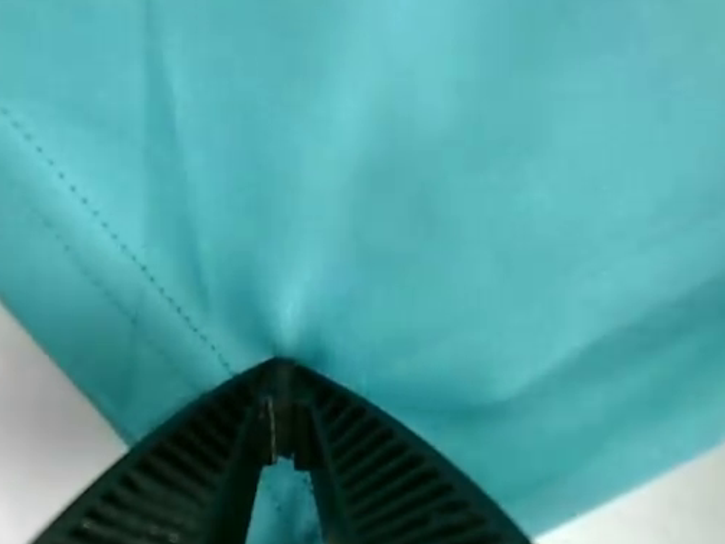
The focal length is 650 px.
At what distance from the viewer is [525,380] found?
13.1cm

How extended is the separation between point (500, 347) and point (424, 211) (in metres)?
0.031

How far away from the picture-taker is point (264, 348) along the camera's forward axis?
0.127m

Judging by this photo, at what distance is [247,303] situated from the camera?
12.6cm

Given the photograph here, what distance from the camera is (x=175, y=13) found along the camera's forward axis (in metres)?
0.111

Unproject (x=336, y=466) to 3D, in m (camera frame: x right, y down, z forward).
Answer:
(-0.004, 0.029, 0.095)

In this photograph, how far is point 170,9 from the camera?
110 millimetres

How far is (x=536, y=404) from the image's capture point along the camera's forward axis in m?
0.131

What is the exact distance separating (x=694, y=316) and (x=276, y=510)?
3.58 inches

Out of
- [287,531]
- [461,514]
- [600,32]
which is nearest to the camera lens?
[461,514]

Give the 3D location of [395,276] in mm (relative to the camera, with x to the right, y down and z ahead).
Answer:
(6, 1, 126)

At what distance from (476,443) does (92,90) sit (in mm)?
99

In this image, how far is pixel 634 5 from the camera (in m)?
0.112

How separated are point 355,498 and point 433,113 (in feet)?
0.221

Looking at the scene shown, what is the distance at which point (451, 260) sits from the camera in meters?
0.125

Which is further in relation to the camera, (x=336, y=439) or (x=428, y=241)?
(x=428, y=241)

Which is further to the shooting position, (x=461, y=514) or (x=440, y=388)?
(x=440, y=388)

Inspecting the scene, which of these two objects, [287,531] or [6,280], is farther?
[287,531]

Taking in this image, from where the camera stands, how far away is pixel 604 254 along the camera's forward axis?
0.412ft

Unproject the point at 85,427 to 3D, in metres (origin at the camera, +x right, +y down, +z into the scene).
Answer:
(-0.054, 0.030, 0.123)

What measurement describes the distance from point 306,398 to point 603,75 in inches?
2.98

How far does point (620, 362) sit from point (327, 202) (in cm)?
6.5

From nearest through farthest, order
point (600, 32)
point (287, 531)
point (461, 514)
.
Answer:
point (461, 514) < point (600, 32) < point (287, 531)
